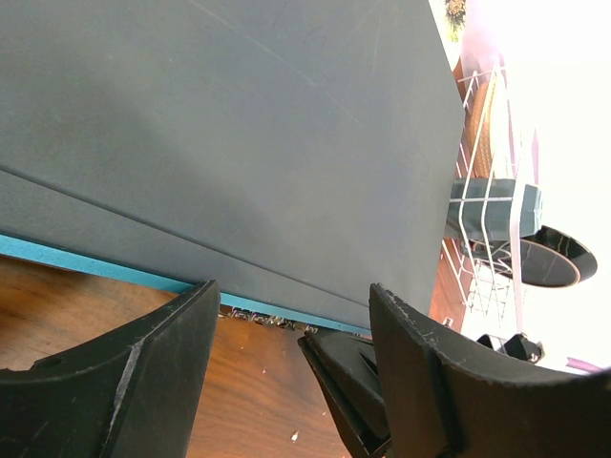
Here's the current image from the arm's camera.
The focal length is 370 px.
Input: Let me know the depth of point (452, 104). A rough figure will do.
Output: 397 millimetres.
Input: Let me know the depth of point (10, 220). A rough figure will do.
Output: 94 millimetres.
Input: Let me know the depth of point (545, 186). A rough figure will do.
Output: 739 millimetres.
